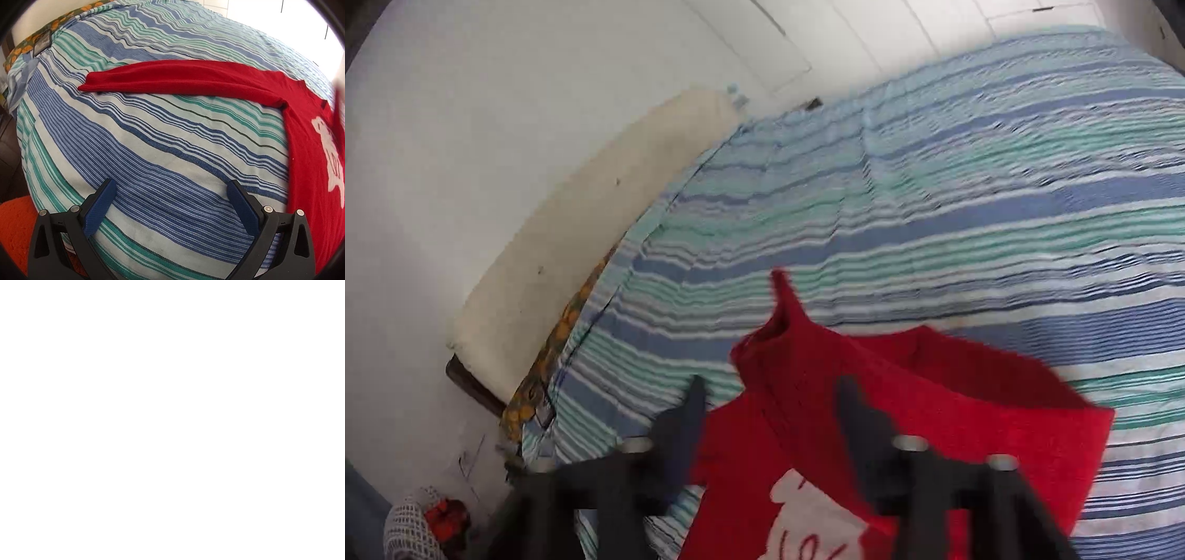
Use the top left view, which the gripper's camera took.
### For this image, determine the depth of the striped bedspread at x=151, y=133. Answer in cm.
12.9 cm

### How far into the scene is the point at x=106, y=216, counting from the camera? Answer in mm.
85 mm

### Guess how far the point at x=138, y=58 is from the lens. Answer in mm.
222 mm

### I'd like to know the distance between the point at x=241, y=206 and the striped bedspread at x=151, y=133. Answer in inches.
4.0 in

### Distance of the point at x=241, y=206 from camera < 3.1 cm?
No

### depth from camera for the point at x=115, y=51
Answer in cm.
23.9 cm

